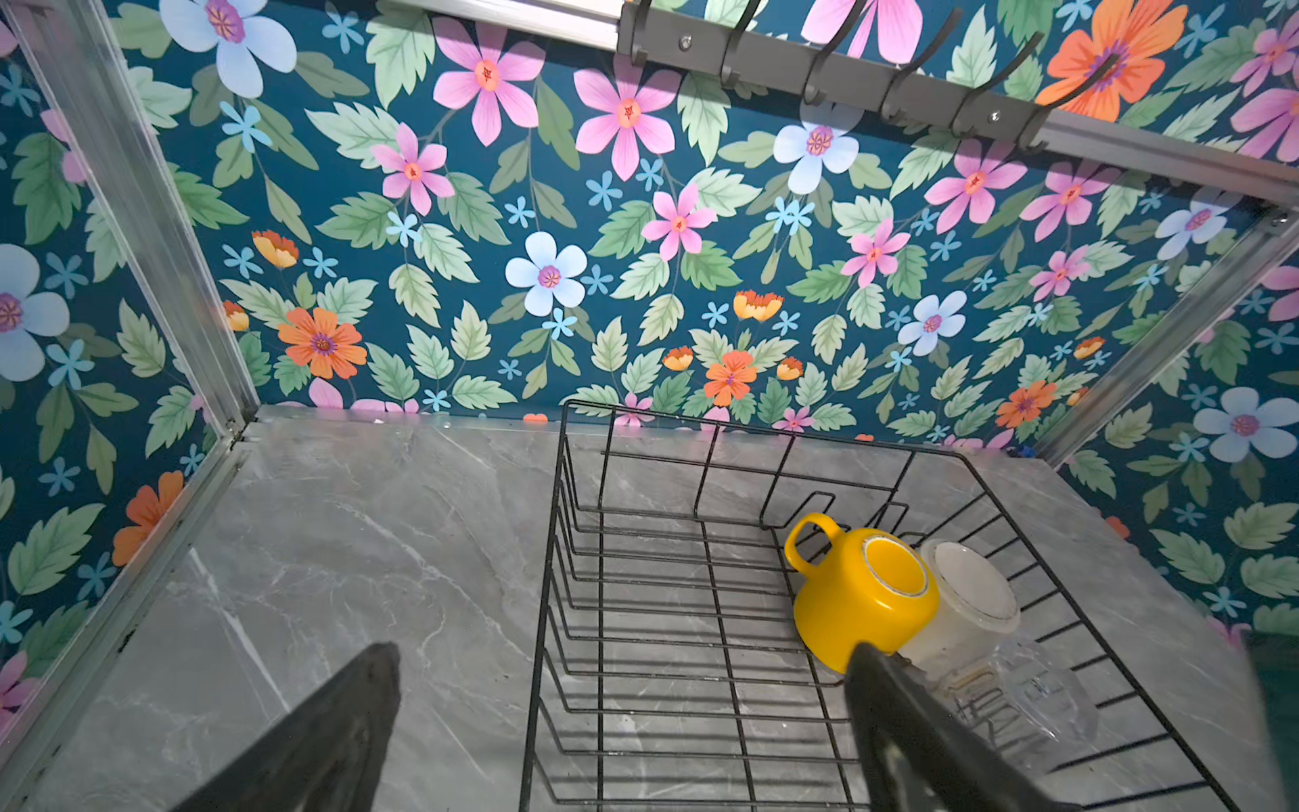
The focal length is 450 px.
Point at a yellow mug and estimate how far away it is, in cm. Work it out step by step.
Position in the image: (868, 596)
Edge pixels: (794, 606), (920, 557)
Span in the image = √((920 − 794)² + (606 − 557)²) = 135 px
True span ≈ 11.3 cm
Distance from the camera = focal length × true span / span in the image = 450 × 11.3 / 135 = 37.7 cm
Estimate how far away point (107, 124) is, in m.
0.355
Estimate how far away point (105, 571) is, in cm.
40.6
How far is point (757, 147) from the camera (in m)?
0.445
